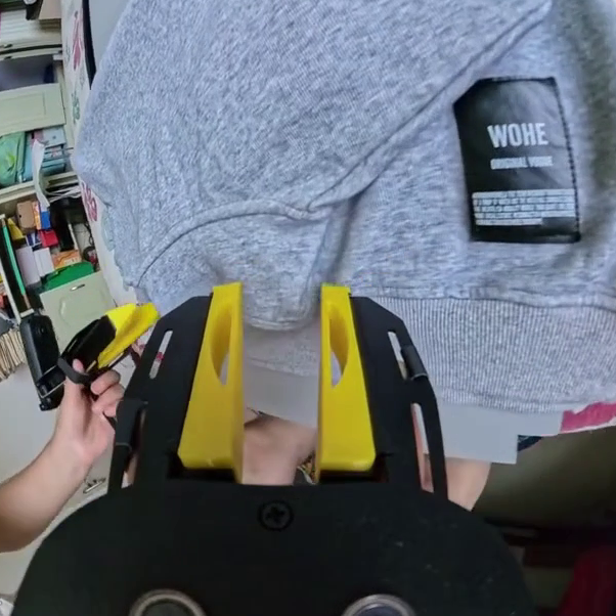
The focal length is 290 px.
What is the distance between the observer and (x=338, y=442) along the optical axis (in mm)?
66

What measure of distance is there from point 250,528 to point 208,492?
0.01 m

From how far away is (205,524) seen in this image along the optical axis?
4.3 centimetres

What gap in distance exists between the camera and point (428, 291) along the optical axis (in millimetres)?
142

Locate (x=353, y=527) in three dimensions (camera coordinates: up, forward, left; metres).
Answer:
(-0.041, 0.045, -0.009)

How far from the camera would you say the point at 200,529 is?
0.04 m

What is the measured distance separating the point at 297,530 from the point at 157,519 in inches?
1.05

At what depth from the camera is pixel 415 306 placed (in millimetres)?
148

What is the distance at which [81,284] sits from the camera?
1.82 meters

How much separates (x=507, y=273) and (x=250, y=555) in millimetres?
140

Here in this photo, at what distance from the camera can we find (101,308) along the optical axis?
6.449 feet

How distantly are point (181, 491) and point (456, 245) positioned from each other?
0.461 ft

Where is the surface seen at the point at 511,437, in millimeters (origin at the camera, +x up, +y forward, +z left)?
(-79, 142, -125)

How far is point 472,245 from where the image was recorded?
0.401ft

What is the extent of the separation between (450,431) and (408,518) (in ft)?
0.48

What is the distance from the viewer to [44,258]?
175.4 cm

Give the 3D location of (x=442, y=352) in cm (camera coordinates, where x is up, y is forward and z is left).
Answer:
(-2.5, 14.9, -7.4)
